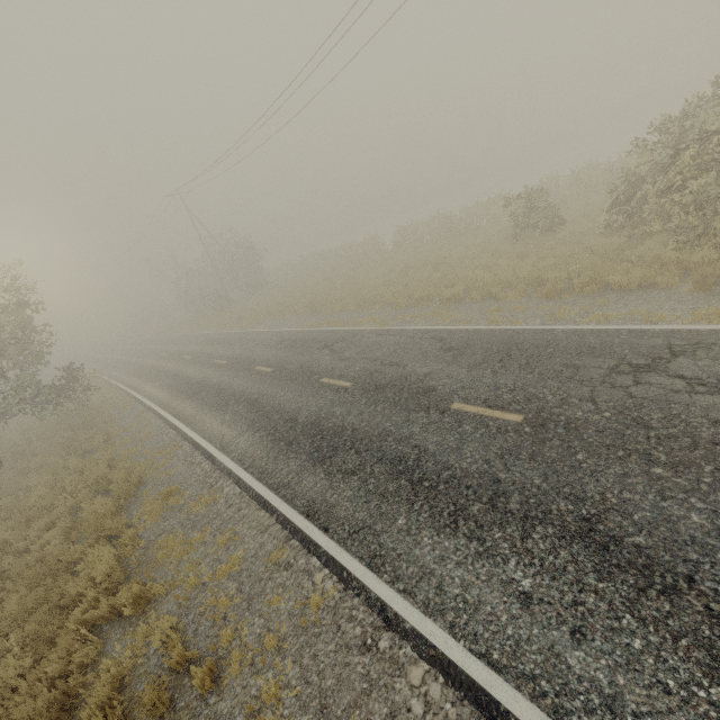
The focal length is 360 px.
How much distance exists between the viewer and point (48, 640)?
6.54 meters

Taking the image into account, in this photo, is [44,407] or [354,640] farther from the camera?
[44,407]

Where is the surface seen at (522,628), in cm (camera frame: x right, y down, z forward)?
(172, 283, 380)

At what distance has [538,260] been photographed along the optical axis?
45.0ft

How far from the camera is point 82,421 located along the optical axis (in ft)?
61.7

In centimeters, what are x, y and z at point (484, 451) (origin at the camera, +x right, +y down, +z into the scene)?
(210, 155, 607)

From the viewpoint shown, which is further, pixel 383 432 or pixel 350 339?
pixel 350 339

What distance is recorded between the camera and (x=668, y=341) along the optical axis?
682 centimetres

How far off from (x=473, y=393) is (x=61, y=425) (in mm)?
22147

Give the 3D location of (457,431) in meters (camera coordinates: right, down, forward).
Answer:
(1.83, 1.34, 6.78)

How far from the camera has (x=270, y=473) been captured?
815cm

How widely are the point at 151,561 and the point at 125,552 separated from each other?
1013 mm

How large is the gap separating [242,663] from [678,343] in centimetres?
884

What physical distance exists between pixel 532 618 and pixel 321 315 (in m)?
17.5

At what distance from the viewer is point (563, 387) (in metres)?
6.71

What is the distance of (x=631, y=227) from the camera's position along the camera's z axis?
1255cm

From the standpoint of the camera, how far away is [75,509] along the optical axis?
36.0ft

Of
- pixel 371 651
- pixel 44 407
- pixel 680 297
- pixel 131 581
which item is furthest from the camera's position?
pixel 44 407

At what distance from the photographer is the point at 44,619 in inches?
259

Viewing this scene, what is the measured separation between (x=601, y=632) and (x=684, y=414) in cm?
344

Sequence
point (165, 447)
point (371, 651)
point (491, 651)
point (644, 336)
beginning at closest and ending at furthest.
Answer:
1. point (491, 651)
2. point (371, 651)
3. point (644, 336)
4. point (165, 447)

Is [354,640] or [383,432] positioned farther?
[383,432]
